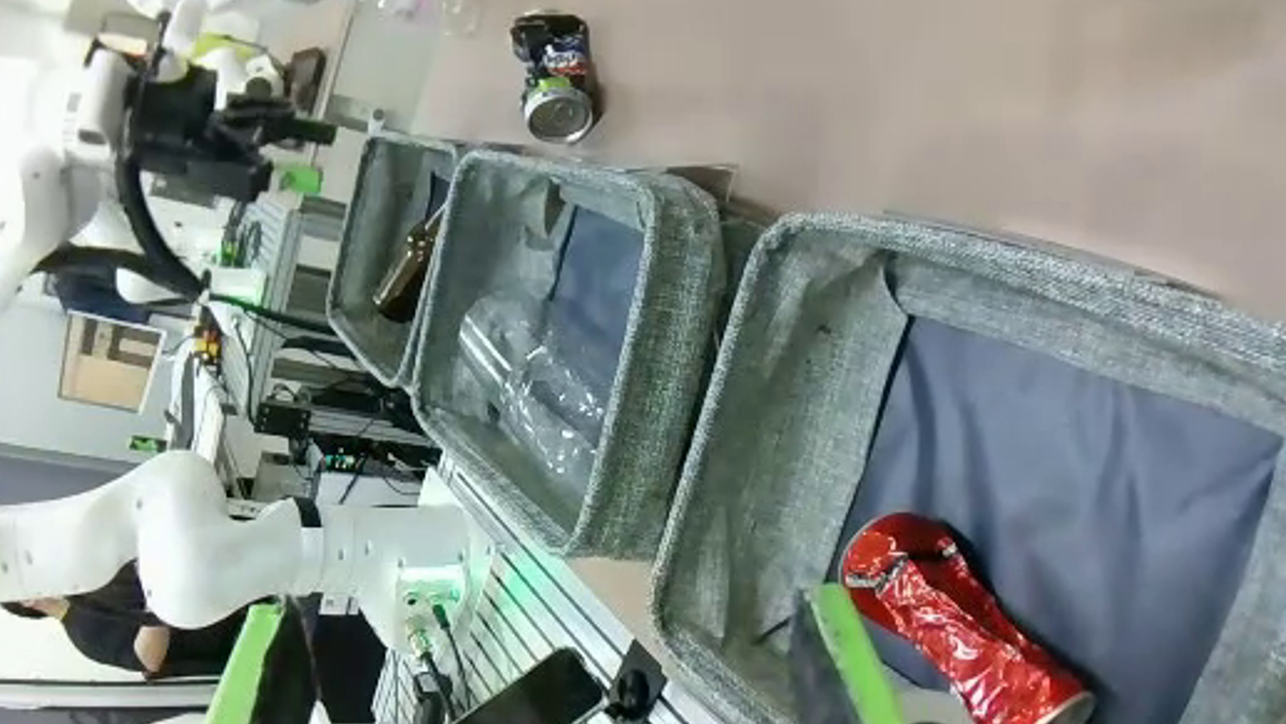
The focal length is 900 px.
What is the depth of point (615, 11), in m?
0.724
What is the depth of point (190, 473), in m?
0.937
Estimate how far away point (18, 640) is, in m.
3.746
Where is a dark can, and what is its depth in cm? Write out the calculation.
Position in the image: (560, 100)
Opposite edges: (526, 82), (592, 71)
Apparent size = sqrt((592 - 526)^2 + (82 - 71)^2) = 67 px
True size ≈ 5.6 cm
Distance from the camera = focal length * true size / apparent size = 900 * 5.6 / 67 = 75.2 cm
